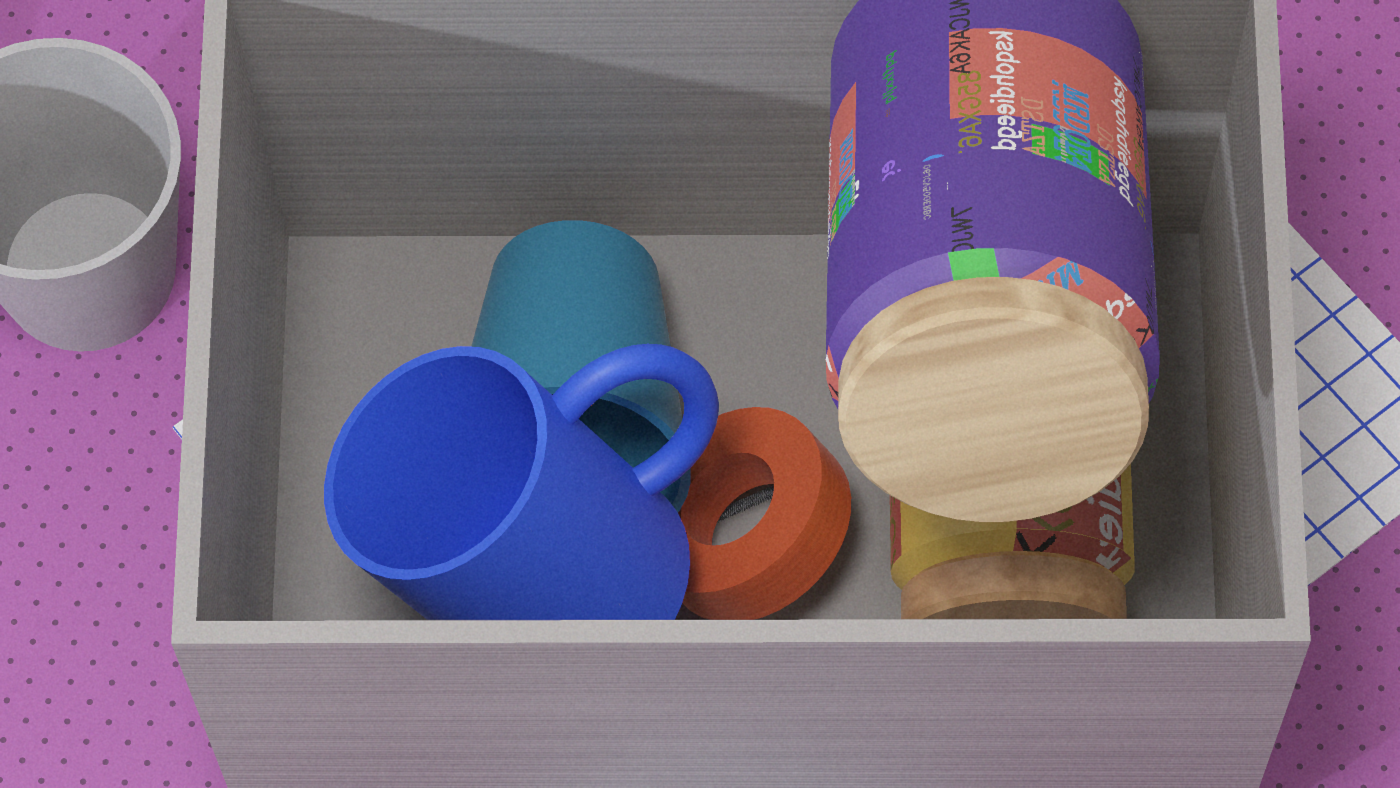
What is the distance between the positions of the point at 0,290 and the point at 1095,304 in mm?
366

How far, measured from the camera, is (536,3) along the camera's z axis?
1.22m

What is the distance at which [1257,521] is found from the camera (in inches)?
47.38

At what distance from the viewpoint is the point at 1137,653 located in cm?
114.6

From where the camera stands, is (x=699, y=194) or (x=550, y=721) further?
(x=699, y=194)

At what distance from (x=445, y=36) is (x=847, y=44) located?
0.393ft

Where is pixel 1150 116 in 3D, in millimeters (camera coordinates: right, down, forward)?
(134, -83, 1288)

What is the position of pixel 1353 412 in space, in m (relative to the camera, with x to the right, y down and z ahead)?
(0.203, 0.006, 1.344)

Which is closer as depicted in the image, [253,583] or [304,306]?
[253,583]

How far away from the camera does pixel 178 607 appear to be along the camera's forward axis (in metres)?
1.15

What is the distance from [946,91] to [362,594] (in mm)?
277

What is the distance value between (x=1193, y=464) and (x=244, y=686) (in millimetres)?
325

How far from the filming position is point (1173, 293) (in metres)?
1.36

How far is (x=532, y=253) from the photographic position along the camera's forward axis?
1307 mm

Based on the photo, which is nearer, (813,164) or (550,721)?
(550,721)

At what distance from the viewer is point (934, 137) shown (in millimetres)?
1146

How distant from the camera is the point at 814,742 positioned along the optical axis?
121.9 cm

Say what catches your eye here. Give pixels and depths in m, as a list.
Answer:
- jar (990, 252): 1.112 m
- cup (85, 193): 1.377 m
